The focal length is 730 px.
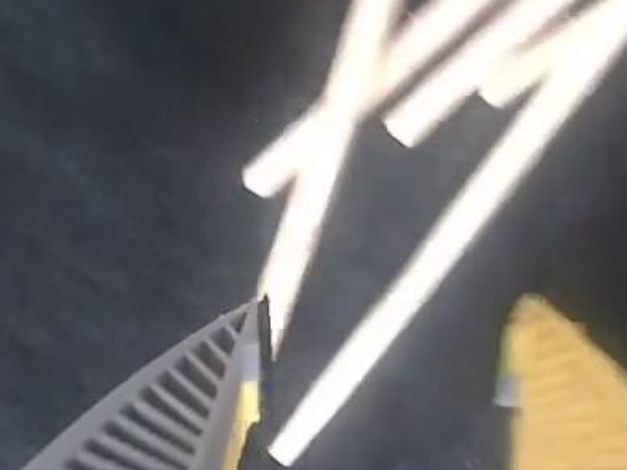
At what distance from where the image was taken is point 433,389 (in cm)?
16.0

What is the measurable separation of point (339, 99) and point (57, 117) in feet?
0.179

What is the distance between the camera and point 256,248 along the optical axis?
15.1cm

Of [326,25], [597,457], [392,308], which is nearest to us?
[597,457]

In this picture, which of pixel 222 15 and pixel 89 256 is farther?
pixel 89 256

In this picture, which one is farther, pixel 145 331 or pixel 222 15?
pixel 145 331

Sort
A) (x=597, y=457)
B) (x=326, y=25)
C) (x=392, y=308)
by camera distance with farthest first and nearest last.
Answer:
(x=392, y=308) → (x=326, y=25) → (x=597, y=457)

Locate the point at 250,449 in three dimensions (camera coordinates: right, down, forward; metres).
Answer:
(-0.014, 0.049, 0.170)

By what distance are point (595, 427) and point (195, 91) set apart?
0.296ft

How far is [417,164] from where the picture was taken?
5.55 inches

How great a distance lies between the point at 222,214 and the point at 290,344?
3.2 centimetres

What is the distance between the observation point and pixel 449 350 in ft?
0.511

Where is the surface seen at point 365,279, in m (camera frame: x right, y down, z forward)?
(0.011, 0.009, 0.151)

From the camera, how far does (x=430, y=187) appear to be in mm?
143

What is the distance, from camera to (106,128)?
0.144 meters

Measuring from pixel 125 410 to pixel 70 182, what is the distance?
0.064 metres

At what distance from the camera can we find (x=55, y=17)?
13.7 cm

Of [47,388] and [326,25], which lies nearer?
[326,25]

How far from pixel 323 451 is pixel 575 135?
0.291 ft

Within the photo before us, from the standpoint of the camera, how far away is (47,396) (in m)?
0.170

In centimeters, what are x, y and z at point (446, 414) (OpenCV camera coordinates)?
(2.9, 3.9, 16.2)

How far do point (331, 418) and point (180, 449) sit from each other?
0.074 metres

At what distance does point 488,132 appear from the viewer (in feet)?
0.450
